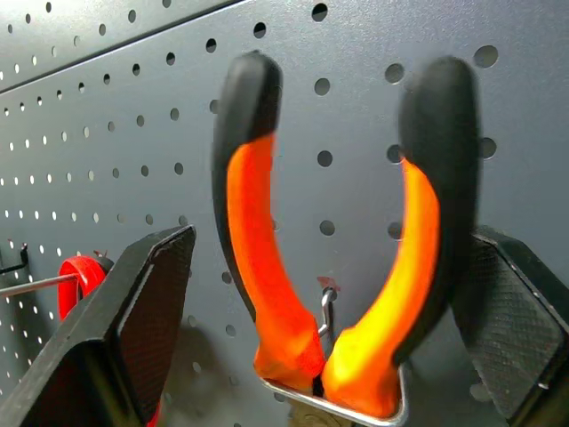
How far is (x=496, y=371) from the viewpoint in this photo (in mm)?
72

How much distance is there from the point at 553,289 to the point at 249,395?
0.135 m

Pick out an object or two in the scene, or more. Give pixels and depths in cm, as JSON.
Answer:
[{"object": "hook", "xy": [326, 308], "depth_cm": 13.3}]

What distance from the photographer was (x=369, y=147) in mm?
120

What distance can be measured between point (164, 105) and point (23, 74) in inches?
5.26

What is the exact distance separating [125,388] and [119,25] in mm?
175

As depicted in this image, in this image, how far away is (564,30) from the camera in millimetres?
91

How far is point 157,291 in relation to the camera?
72 millimetres

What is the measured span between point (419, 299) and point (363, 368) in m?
0.022

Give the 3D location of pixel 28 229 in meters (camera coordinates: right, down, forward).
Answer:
(-0.176, 0.013, 0.244)

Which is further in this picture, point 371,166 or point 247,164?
point 371,166

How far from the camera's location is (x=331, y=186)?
0.128 meters

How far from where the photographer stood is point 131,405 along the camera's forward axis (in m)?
0.064

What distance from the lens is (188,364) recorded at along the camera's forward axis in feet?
0.588

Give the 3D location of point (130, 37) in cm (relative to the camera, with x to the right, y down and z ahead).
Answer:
(-7.3, -8.6, 17.1)

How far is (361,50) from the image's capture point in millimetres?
117

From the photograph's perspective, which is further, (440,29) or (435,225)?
(440,29)

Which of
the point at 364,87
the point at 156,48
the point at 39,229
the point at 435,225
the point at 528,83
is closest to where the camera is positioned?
the point at 435,225
